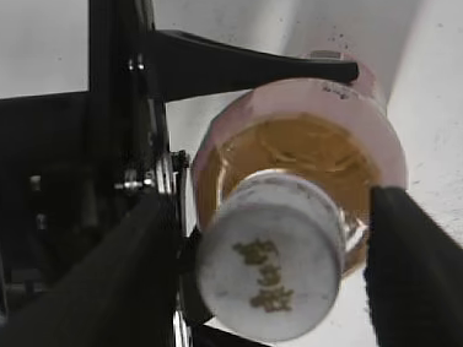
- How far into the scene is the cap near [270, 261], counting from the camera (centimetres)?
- Estimated at 11.6 cm.
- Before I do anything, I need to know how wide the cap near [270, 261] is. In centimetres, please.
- Looks like 2.8 cm.
